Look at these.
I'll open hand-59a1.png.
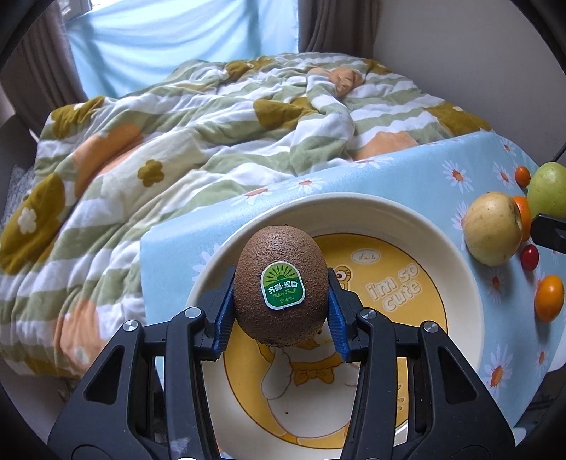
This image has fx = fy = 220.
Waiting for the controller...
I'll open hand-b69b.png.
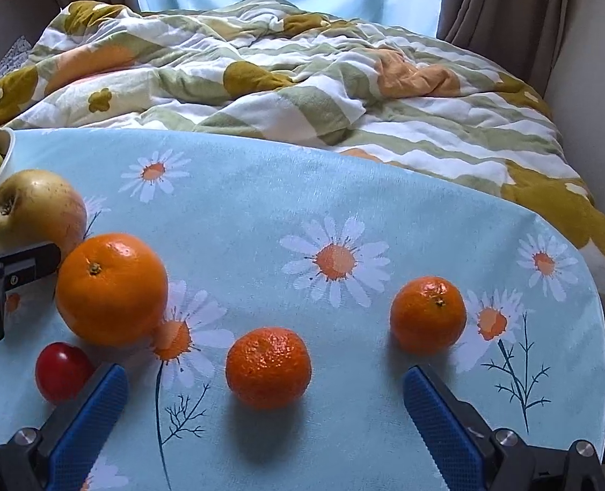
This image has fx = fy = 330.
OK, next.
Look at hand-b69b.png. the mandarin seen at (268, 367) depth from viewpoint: 4.7 inches
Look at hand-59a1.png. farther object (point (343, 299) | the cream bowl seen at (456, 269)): The cream bowl seen at (456, 269)
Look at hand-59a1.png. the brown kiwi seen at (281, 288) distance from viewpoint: 3.4 inches
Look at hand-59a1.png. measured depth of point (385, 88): 26.5 inches
